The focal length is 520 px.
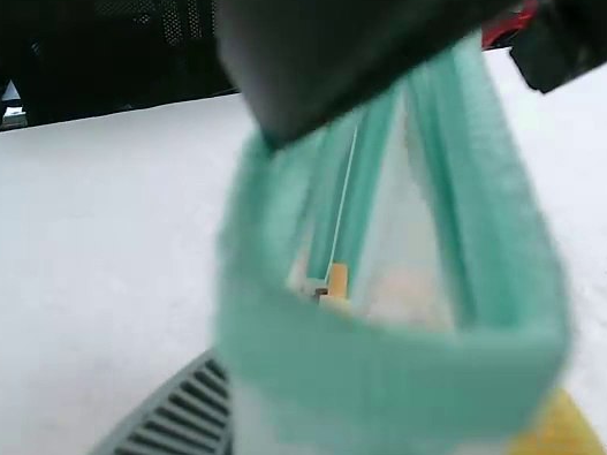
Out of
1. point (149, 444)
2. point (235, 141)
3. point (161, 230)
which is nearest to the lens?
point (149, 444)

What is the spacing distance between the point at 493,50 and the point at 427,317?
16.03 inches

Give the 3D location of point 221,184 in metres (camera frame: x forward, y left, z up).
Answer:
(0.406, 0.064, 0.033)

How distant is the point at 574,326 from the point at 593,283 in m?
0.047

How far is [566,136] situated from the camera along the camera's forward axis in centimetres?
45.4

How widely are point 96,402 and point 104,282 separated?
8.4cm

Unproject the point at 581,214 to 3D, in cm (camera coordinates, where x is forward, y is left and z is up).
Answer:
(37.6, -20.3, 0.9)

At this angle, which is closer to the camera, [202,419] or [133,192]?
[202,419]

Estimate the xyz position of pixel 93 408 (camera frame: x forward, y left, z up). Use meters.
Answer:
(0.270, 0.107, -0.092)

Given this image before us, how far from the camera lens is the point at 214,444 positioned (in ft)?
0.380

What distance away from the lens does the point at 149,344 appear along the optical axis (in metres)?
0.298

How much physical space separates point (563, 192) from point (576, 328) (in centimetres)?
13.8

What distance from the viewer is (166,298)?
1.057 ft

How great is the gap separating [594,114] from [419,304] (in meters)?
0.303

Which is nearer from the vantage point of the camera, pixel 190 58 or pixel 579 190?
pixel 579 190

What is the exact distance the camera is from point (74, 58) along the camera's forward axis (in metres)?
0.615

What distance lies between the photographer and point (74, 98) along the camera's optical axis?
0.658 m

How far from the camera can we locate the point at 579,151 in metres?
0.436

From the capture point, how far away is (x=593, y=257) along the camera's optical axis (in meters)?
0.345

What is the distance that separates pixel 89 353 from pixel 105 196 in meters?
0.142

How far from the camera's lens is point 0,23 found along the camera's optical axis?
0.565 metres

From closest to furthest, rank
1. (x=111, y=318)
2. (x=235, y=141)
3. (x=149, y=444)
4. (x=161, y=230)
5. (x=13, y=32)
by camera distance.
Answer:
(x=149, y=444) < (x=111, y=318) < (x=161, y=230) < (x=235, y=141) < (x=13, y=32)

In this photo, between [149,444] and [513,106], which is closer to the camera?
[149,444]
